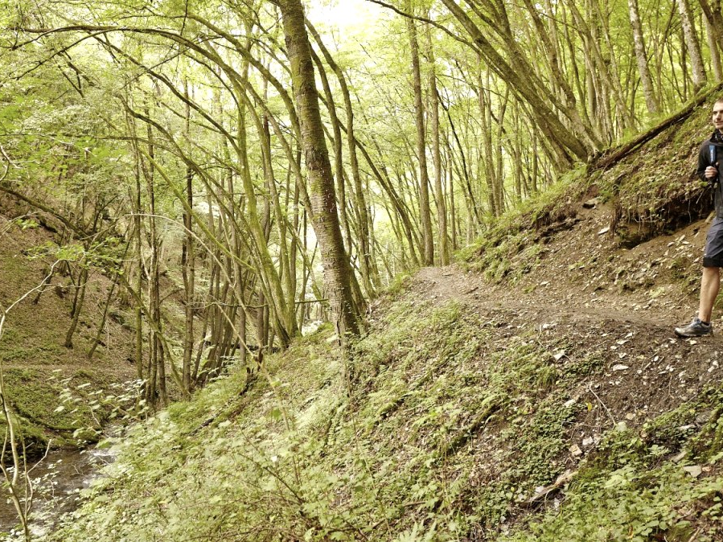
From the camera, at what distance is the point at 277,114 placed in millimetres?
11931

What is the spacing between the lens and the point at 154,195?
11.4 metres

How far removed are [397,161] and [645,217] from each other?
11.9 meters

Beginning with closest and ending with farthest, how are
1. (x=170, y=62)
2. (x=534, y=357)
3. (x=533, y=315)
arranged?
(x=534, y=357), (x=533, y=315), (x=170, y=62)

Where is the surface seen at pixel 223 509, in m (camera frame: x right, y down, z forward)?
(-0.93, 1.59, 3.85)

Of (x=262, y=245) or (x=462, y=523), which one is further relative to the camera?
(x=262, y=245)

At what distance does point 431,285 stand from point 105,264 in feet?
20.9

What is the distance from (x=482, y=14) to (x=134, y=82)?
214 inches

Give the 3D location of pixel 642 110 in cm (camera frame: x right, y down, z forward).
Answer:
(791, -458, 1790)

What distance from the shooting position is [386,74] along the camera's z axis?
45.2 ft

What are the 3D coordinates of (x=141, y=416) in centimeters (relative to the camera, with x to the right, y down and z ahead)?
(-389, 258, 1002)

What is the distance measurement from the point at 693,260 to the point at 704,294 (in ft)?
5.02

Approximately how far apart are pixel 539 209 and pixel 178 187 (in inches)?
254

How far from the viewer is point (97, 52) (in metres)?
9.82

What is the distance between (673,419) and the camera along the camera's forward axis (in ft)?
11.3

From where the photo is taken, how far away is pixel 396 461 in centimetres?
442

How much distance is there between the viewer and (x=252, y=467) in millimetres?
4262

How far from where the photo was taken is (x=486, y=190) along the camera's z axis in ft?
80.8

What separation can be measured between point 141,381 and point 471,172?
1929 centimetres

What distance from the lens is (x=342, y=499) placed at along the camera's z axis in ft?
14.4

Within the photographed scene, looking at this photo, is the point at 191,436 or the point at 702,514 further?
the point at 191,436

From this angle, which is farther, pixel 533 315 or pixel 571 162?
pixel 571 162

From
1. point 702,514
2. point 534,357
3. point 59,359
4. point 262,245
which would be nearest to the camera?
point 702,514
